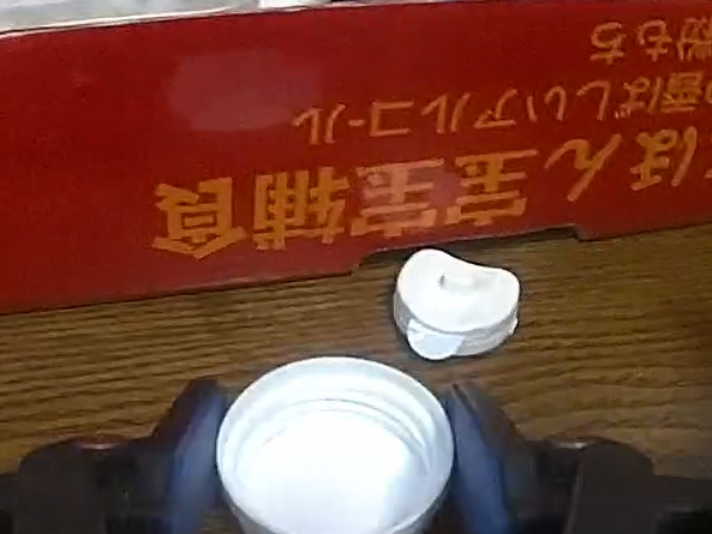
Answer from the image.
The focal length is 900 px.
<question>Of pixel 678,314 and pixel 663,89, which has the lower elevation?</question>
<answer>Pixel 678,314</answer>
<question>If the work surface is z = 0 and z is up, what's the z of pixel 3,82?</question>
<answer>62 mm</answer>
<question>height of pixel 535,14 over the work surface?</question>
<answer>68 mm</answer>
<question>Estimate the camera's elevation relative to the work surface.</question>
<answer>139 mm</answer>
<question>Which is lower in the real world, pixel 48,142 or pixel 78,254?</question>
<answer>Pixel 78,254</answer>
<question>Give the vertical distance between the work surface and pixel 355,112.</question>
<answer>48 mm</answer>
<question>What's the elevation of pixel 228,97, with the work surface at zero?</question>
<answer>54 mm</answer>
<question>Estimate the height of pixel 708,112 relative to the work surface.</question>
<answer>40 mm</answer>
